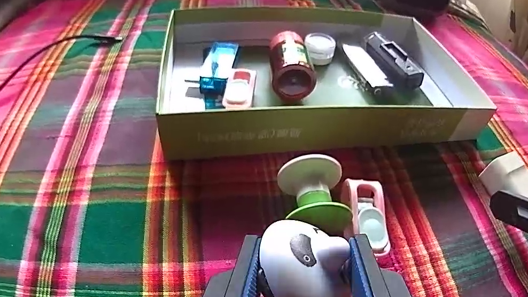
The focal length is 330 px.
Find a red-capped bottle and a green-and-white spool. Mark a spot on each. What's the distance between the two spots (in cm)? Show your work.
Red-capped bottle: at (291, 64), depth: about 21.7 cm
Green-and-white spool: at (311, 187), depth: about 16.3 cm
Difference in the image plane: about 7.9 cm
Depth difference = 21.7 - 16.3 = 5.4 cm
Total distance = sqrt(difference in the image plane^2 + depth difference^2) = sqrt(7.9^2 + 5.4^2) = 9.6 cm
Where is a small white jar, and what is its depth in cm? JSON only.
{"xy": [320, 47], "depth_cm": 26.9}
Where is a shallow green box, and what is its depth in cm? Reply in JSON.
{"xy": [324, 131], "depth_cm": 19.8}
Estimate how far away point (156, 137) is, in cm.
19.8
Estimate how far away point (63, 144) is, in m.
0.181
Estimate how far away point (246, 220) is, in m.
0.170
